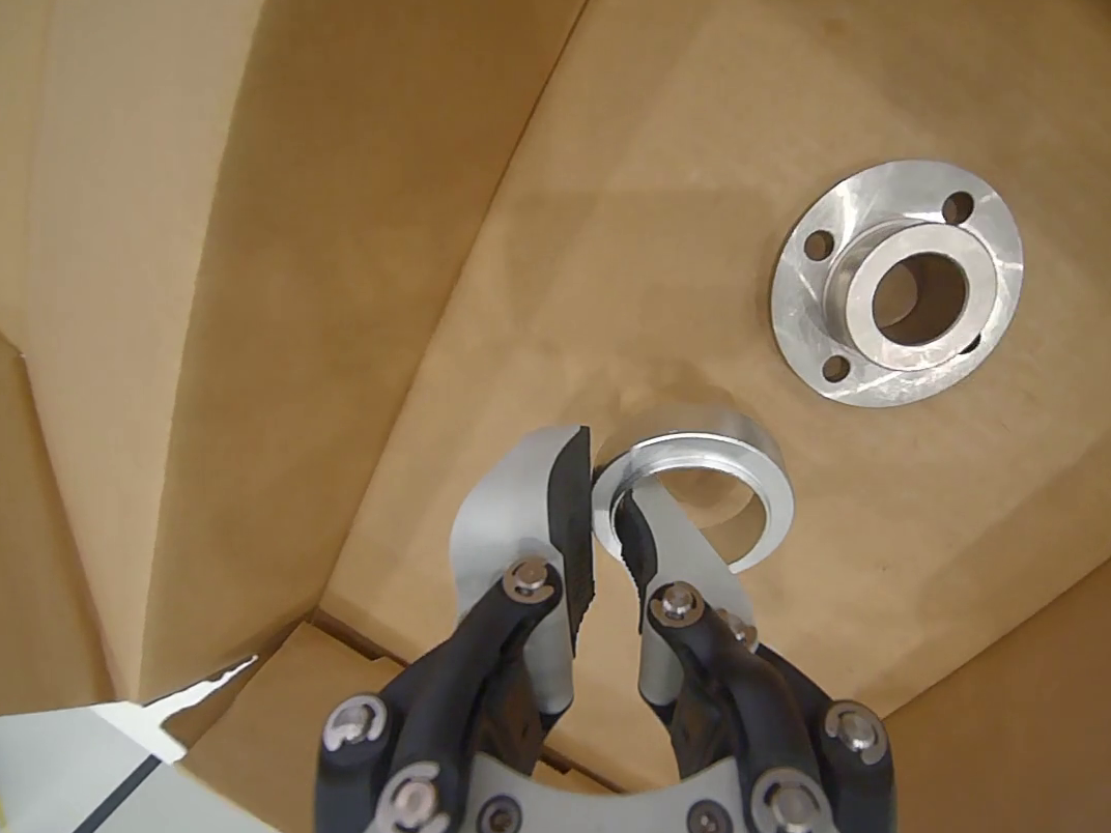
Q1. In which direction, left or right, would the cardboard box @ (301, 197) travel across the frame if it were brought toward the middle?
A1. right

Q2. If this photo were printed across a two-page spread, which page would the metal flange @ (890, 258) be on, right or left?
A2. right

